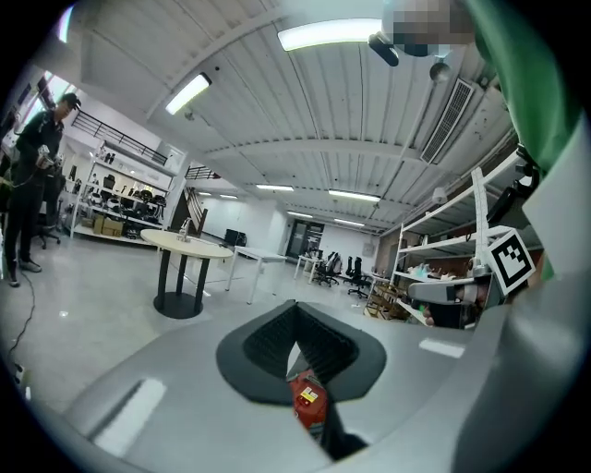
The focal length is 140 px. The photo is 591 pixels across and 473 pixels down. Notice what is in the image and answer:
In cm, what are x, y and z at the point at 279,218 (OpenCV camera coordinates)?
(-66.9, -65.6, 548.2)

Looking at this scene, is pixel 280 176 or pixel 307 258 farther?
pixel 307 258

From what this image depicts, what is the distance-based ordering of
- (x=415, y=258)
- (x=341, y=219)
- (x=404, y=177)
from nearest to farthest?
(x=404, y=177) < (x=415, y=258) < (x=341, y=219)

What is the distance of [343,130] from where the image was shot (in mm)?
1848

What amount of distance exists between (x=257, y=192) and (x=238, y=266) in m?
2.879

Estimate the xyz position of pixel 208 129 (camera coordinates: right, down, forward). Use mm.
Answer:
(-1894, -2270, 2294)

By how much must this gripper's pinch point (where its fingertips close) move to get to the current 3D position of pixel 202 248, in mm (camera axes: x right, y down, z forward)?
(-955, 79, 1153)

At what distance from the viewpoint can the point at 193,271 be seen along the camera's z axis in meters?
2.336

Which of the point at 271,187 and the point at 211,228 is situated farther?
the point at 211,228

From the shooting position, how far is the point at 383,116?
1.346 metres

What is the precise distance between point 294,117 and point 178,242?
7.594 feet

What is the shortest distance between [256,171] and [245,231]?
8.099 feet

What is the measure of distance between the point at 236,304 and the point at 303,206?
4.622m

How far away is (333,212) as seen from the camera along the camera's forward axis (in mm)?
5396

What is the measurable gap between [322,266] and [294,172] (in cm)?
331.4

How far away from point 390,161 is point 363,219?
3242 mm

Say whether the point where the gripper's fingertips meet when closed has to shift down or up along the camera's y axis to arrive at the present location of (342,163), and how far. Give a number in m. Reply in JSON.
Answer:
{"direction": "up", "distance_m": 1.565}

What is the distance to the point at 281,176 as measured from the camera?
398.4 cm

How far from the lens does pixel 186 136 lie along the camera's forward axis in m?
2.515

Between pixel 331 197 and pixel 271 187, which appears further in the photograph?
pixel 331 197

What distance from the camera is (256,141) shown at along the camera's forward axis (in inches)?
101.78

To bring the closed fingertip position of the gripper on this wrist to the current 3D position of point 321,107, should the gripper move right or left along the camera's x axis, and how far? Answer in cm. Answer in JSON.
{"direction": "right", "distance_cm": 34.7}

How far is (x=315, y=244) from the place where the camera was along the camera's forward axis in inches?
212.90

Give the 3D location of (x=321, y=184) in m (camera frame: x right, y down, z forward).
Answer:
(0.730, -1.451, 3.830)

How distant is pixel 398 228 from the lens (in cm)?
453.8

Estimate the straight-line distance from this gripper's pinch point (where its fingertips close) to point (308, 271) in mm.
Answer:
5489

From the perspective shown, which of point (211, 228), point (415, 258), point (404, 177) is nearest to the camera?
point (404, 177)
